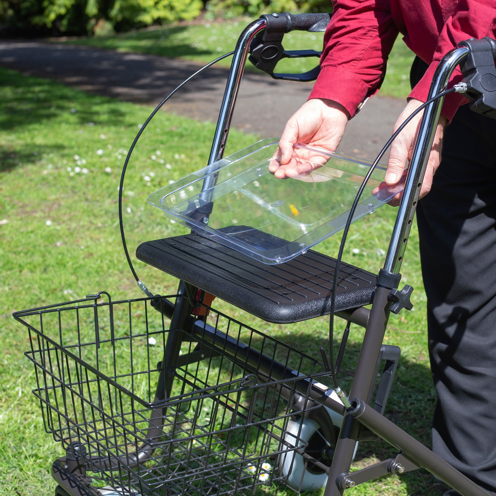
Which is closer to where the photo was taken from, the chrome frame tube @ 419,159 or the black handlebar grip @ 295,22?
A) the chrome frame tube
B) the black handlebar grip
Answer: A
hey which is further back, the clear plastic tray @ 272,199 or the black cable housing @ 351,219
A) the clear plastic tray
B) the black cable housing
Answer: A
distance the black handlebar grip @ 295,22 and the black cable housing @ 351,219
A) 0.82m
B) 0.51m
Answer: B
open gripper how much for the black handlebar grip @ 295,22?
Answer: 0.03m
will need to grip the chrome frame tube @ 419,159, how wide is it
Answer: 0.02m
What distance separates the brake cable @ 128,156 from the camera?
A) 0.89m
B) 0.54m
C) 2.38m
D) 1.46m
Answer: D
